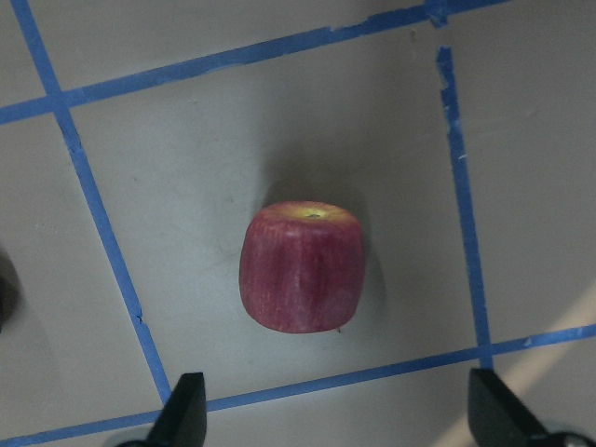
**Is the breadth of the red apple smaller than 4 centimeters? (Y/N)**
N.

